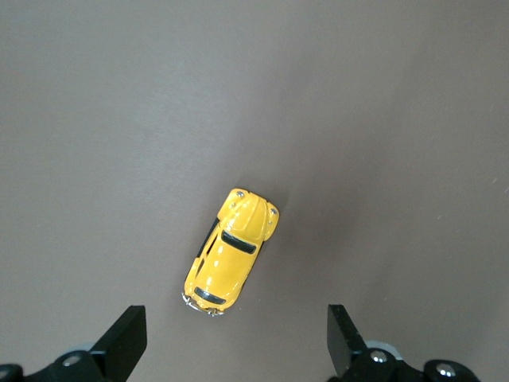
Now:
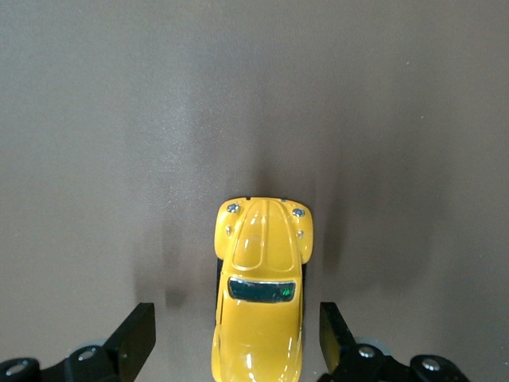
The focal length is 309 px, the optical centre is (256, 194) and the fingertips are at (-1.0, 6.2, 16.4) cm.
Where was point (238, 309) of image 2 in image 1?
[222, 247]
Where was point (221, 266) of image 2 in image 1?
[218, 222]
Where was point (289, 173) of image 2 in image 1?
[276, 188]
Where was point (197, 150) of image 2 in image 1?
[231, 153]
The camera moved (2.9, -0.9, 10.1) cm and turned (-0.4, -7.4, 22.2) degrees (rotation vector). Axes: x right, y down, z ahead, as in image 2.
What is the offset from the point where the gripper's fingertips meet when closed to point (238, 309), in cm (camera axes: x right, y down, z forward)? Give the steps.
Match in image 1: (222, 247)
Lens distortion: small
Without the rotation = (222, 247) rotated by (0.4, 7.4, -22.2) degrees = (283, 246)
Shift in y = 246 - 309 = -63 px
Pixels from centre = 246 - 194 = 52 px
Depth = (focal length · move down - pixels from centre · move ahead) / shift = (309 · (-0.9) - 52 · 10.1) / (-63) = (-278.1 - 525.2) / (-63) = -803.3 / (-63) = 12.8 cm
Right of the camera = (x - centre x) · depth / focal length = (238 - 256) · 12.8 / 309 = -0.7 cm
Down from the camera = (y - centre y) · depth / focal length = (309 - 194) · 12.8 / 309 = 4.8 cm
From the fingertips = (right, down, depth) - fingertips = (-0.7, 4.8, 12.8) - (-1.0, 6.2, 16.4) = (0.3, -1.4, -3.6) cm
If I closed now, would that point be between the fingertips? no
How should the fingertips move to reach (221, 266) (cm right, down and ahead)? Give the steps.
Match in image 1: (218, 222)
Lens distortion: small
Without the rotation = (218, 222) rotated by (0.4, 7.4, -22.2) degrees = (270, 224)
Shift in x = 270 - 221 = 49 px
Pixels from centre = 270 - 256 = 14 px
Depth = (focal length · move right - pixels from centre · move ahead) / shift = (309 · 2.9 - 14 · 10.1) / 49 = (896.1 - 141.4) / 49 = 754.7 / 49 = 15.4 cm
Right of the camera = (x - centre x) · depth / focal length = (221 - 256) · 15.4 / 309 = -1.7 cm
Down from the camera = (y - centre y) · depth / focal length = (266 - 194) · 15.4 / 309 = 3.6 cm
From the fingertips = (right, down, depth) - fingertips = (-1.7, 3.6, 15.4) - (-1.0, 6.2, 16.4) = (-0.7, -2.6, -1.0) cm
If I closed now, would that point be between the fingertips? no
